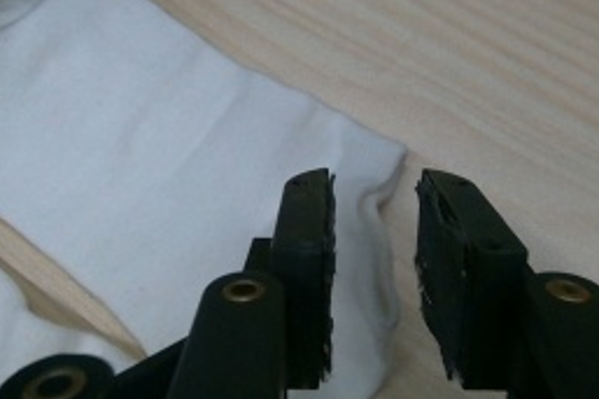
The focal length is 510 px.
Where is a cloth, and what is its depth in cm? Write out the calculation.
Pixel: (122, 141)
Edges: (86, 286), (240, 66)
Span in pixels = sqrt((240 - 86)**2 + (286 - 66)**2) = 269 px
Actual span ~ 8.1 cm
Distance = focal length * actual span / span in pixels = 510 * 8.1 / 269 = 15.4 cm
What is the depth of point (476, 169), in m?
0.15
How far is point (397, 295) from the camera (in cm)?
13.8
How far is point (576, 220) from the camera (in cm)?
14.3
